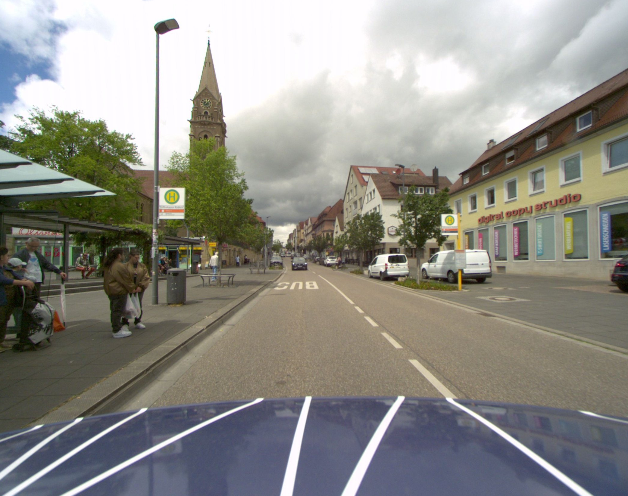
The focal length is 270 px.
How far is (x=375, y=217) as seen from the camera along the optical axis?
2559cm

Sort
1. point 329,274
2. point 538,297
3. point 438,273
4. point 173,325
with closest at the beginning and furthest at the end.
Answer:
point 173,325 < point 538,297 < point 438,273 < point 329,274

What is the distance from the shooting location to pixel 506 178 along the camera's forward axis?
20467 mm

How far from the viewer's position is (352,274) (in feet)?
80.4

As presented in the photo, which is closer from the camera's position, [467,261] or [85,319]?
[85,319]

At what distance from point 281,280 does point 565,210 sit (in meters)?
17.6

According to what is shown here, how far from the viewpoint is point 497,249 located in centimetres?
2121

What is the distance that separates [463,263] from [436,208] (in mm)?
2768

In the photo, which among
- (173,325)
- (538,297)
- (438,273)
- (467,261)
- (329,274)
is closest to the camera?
(173,325)

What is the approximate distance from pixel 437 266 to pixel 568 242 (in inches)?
288

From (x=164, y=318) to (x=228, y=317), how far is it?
1.54 m

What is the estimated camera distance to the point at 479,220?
23099 mm

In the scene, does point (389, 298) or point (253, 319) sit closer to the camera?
point (253, 319)

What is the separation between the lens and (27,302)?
3992mm

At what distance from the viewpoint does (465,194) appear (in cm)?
2511

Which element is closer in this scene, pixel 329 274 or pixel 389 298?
pixel 389 298

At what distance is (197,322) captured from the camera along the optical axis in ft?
20.7

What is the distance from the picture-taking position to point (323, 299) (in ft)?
33.8

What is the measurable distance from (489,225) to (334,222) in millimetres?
48688

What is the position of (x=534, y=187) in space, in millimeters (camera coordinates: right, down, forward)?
(14293, -3890, 18288)

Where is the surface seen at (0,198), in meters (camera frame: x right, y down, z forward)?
(-4.29, -0.67, 3.70)

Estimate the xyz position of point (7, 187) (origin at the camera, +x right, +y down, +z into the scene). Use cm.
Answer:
(-404, -79, 358)

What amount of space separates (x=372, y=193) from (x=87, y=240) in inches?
1270
